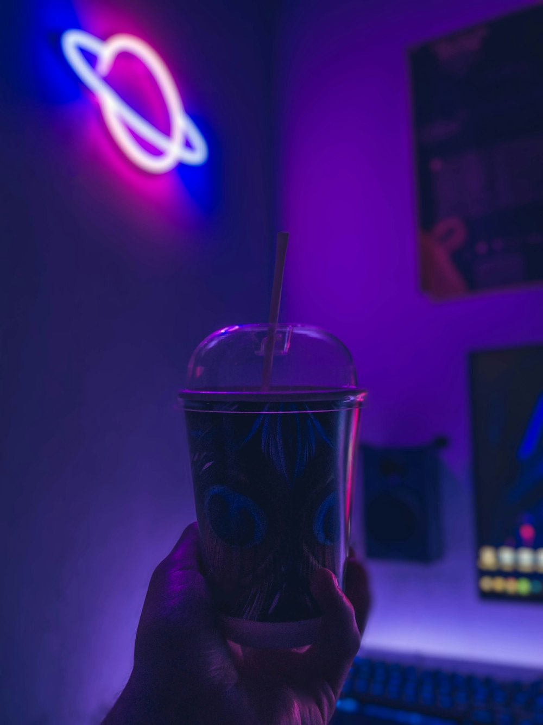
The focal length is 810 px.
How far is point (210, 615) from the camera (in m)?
0.414
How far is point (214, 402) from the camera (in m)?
0.398
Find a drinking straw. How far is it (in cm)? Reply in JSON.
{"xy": [274, 308], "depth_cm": 41.5}
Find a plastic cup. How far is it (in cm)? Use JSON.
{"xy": [271, 474], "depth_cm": 39.6}
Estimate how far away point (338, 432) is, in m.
0.410
